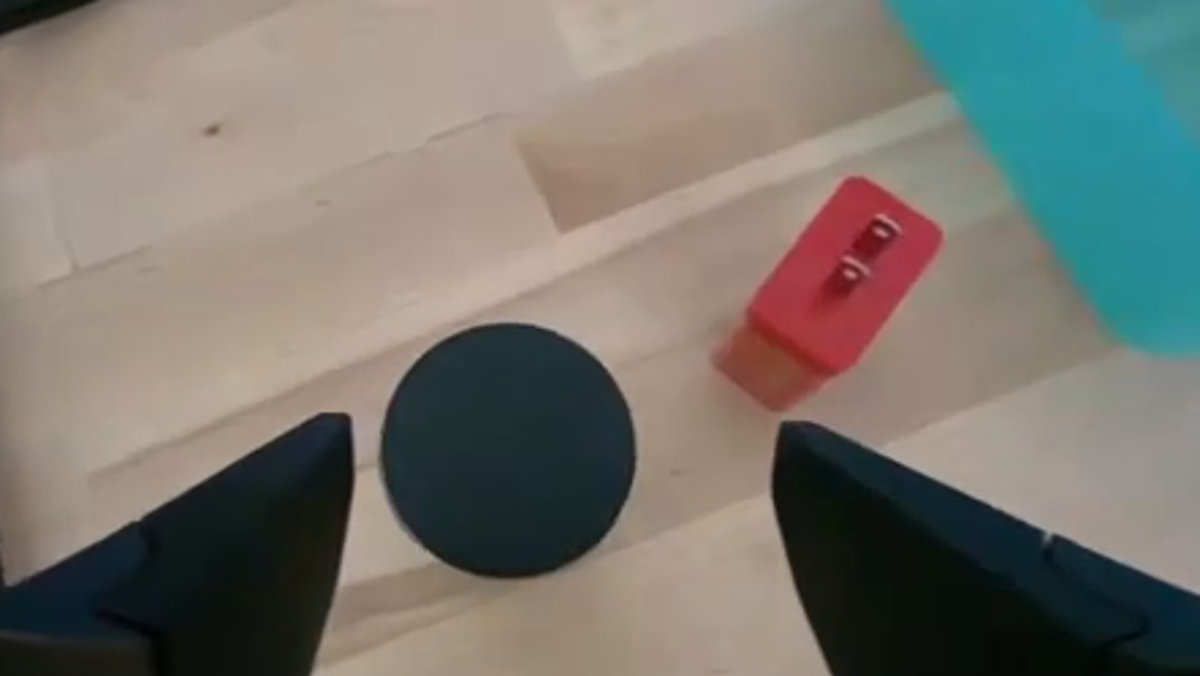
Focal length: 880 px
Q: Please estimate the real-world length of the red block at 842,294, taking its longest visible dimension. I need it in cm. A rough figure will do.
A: Around 6 cm, longest side.
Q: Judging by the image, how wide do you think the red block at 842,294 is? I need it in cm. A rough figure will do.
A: 3 cm or so.
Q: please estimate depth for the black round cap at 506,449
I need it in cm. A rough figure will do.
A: Its depth is about 16 cm.
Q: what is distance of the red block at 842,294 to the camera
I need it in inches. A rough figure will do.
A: 8 in, roughly.
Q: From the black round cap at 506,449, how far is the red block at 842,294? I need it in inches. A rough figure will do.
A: They're about 4 in apart.
